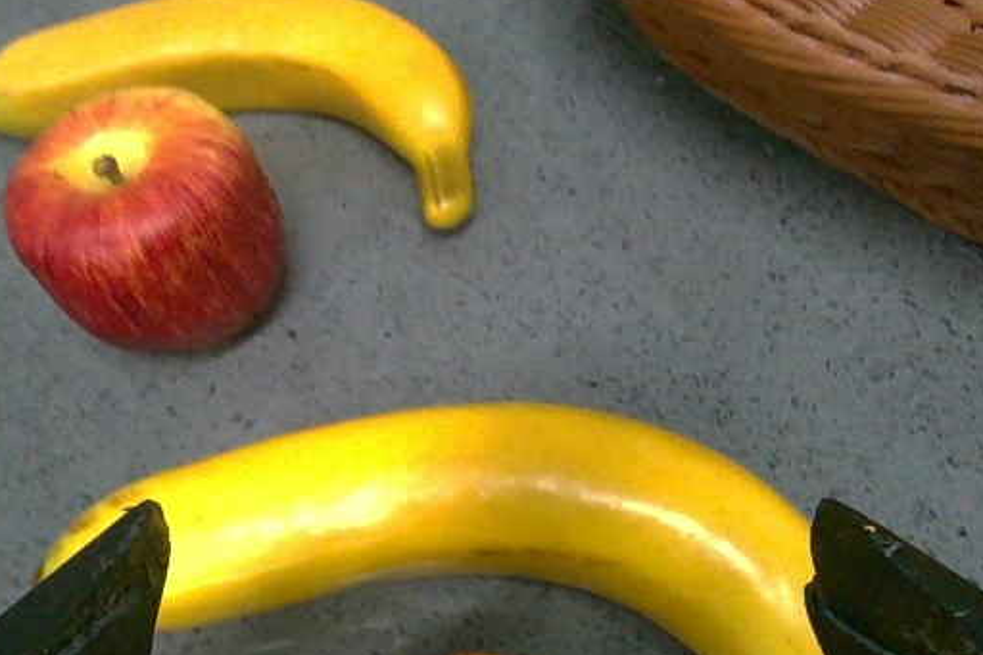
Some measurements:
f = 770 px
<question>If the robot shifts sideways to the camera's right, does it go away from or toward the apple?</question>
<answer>Away from</answer>
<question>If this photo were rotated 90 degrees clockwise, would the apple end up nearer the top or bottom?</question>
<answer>Top</answer>
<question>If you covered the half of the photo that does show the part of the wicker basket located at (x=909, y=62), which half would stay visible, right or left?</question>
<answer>Left</answer>
